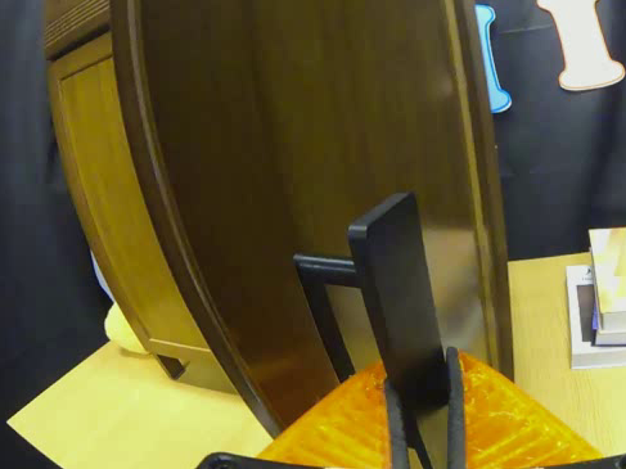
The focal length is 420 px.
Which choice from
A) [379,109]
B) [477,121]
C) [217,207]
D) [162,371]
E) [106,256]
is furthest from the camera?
[162,371]

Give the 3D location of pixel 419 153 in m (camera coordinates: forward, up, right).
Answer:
(0.227, 0.053, 0.061)

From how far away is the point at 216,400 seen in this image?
0.613 meters

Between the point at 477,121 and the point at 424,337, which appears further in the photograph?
the point at 477,121

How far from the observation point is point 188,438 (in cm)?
52.7

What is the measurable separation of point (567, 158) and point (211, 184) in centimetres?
96.0

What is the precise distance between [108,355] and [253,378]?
0.848 m

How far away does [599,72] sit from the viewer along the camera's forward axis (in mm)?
716

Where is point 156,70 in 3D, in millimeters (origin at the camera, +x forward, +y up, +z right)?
(96, 46, -45)

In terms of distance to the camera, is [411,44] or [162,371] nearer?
[411,44]

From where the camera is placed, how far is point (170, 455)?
495mm

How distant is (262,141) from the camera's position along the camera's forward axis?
0.438 feet

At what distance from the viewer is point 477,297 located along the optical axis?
32.1 cm

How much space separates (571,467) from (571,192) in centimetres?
98.3

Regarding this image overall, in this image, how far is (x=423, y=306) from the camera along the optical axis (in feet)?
0.405

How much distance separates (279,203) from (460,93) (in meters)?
0.214

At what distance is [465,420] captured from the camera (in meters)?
0.096

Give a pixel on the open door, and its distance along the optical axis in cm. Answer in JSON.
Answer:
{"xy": [325, 111], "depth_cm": 15.8}
